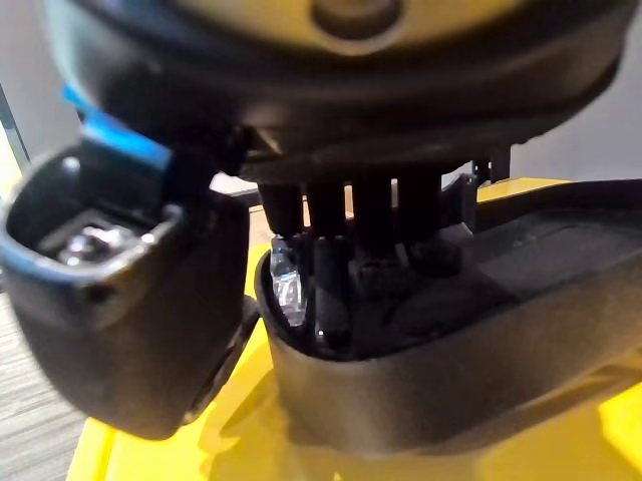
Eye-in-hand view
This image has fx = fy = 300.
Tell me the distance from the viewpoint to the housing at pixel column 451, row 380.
roughly 0.088 meters

